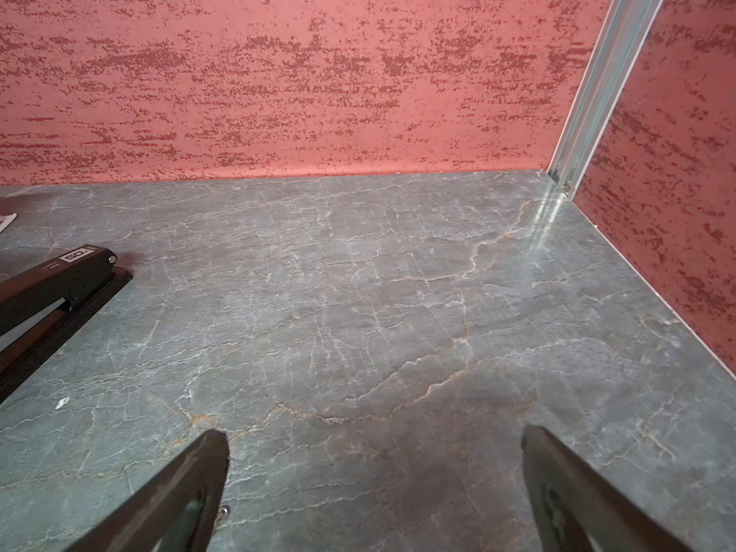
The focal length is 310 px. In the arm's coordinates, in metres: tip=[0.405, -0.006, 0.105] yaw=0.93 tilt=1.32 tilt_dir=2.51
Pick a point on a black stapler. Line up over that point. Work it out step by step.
Black stapler: pixel (82, 278)
Spot straight below the gripper: (376, 527)
Error right in the image ≈ -0.231 m
Error up in the image ≈ 0.138 m
Image right, in the arm's axes = (cos(yaw), sin(yaw)) = (cos(0.93), sin(0.93)) = (0.598, 0.802)
Image up, in the arm's axes = (-sin(yaw), cos(yaw)) = (-0.802, 0.598)
Move = error right × image right + error up × image up = -0.231 × (0.598, 0.802) + 0.138 × (-0.802, 0.598) = (-0.249, -0.103) m
Goal = tip + move = (0.405, -0.006) + (-0.249, -0.103) = (0.156, -0.109) m
Distance to move = √((-0.249)² + (-0.103)²) = 0.269 m
Lined up before the move (within 0.02 m)? 0.269 ≥ 0.02, so no
